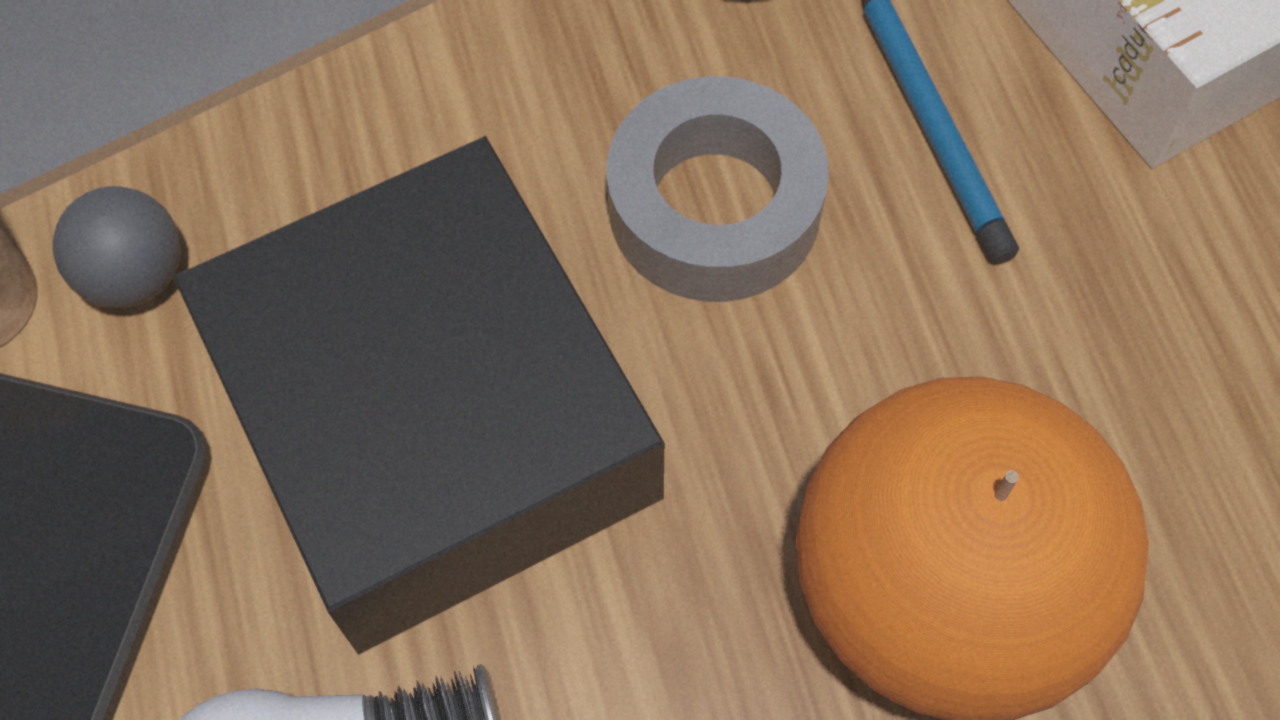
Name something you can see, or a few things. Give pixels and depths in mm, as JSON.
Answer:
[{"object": "box", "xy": [423, 392], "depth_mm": 342}, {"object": "ball", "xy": [116, 247], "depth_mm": 369}]

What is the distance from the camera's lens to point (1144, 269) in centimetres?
39.6

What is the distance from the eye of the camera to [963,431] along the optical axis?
308mm

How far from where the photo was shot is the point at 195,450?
0.369 meters

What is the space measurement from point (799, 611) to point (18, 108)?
0.796 ft

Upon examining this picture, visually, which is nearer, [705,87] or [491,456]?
[491,456]

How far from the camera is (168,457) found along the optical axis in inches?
14.48

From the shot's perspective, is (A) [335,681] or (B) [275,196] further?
(B) [275,196]

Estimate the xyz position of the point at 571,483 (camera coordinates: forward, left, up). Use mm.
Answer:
(333, 15, -26)

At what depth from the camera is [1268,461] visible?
374mm

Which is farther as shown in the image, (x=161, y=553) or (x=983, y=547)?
(x=161, y=553)

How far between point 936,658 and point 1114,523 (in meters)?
0.044

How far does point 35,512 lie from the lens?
0.362 metres

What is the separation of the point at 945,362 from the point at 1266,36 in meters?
0.111

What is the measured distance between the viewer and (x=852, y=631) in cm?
31.2

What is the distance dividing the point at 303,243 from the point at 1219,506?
22.4cm

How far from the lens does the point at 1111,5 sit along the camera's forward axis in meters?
0.388

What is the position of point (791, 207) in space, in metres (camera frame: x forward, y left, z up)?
(0.382, -0.037, 0.037)
